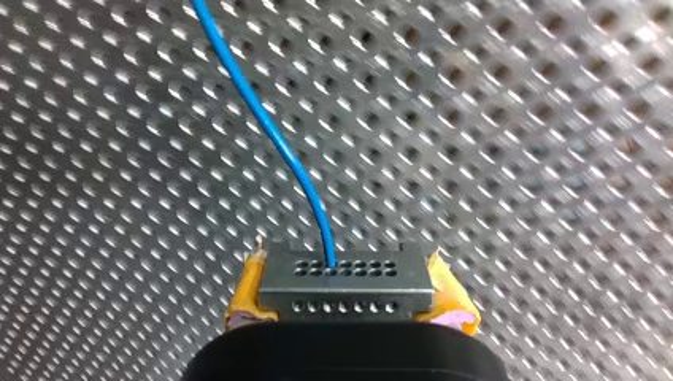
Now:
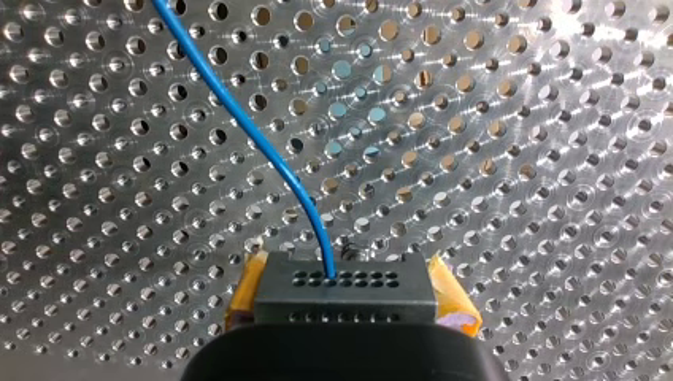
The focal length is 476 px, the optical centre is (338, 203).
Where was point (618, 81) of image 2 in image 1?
out of view
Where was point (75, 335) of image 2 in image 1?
out of view
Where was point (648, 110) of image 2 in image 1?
out of view
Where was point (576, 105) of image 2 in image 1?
out of view
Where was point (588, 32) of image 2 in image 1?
out of view
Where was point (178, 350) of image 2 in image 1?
out of view
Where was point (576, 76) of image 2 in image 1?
out of view
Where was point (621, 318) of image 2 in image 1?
out of view
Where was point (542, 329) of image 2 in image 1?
out of view
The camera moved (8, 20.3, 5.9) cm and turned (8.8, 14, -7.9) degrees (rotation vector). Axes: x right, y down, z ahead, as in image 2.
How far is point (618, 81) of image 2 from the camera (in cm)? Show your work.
Match in image 1: out of view, so can't triangulate
Depth by eye ≈ 22.9 cm
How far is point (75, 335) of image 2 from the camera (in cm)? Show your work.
Match in image 1: out of view, so can't triangulate
Depth by eye ≈ 29.8 cm
